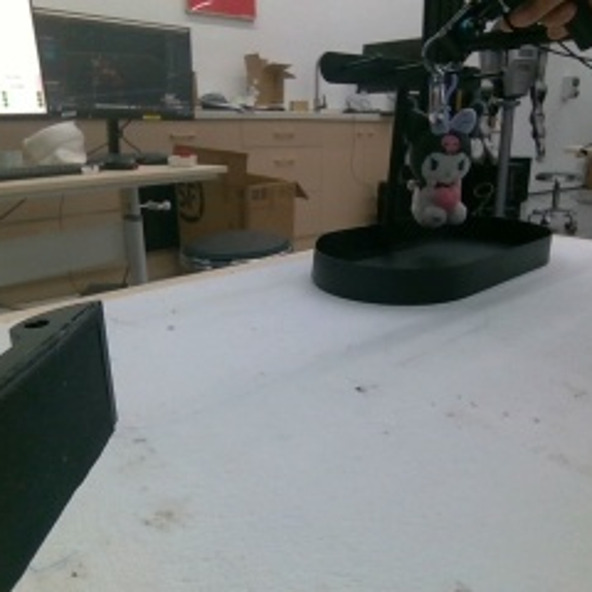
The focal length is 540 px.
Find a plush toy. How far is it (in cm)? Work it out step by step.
Pixel: (437, 141)
Opposite edges: (441, 122), (441, 223)
Size in the image = 223 - 122 = 101 px
Real size ≈ 10.2 cm
Depth = focal length · real size / size in the image = 540 · 10.2 / 101 = 54.5 cm
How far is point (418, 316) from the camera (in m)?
0.396
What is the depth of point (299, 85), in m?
3.235
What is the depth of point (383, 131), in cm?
346.8
